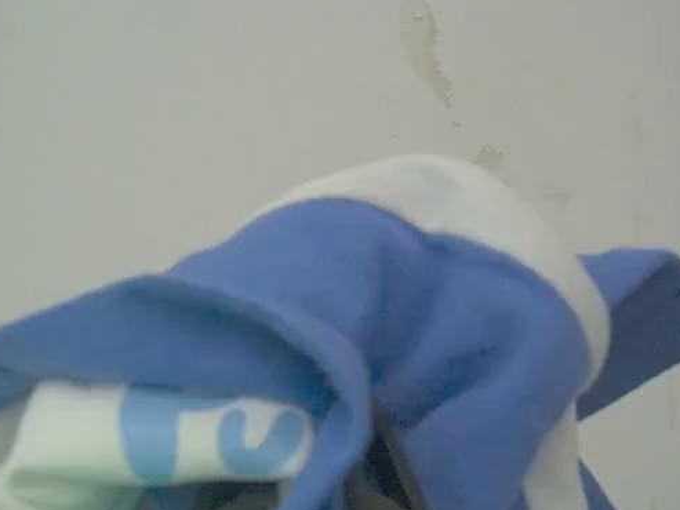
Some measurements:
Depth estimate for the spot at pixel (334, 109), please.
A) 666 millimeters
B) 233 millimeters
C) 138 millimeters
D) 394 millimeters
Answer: D
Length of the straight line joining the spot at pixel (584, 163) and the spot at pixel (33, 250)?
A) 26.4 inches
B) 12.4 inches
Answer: B
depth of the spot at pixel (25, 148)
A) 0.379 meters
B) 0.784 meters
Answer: A
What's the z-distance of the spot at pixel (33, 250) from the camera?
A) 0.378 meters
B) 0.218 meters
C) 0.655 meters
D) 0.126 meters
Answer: A
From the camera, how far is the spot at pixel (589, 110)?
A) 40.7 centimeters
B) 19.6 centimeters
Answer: A
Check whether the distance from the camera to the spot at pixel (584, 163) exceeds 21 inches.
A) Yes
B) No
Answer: B
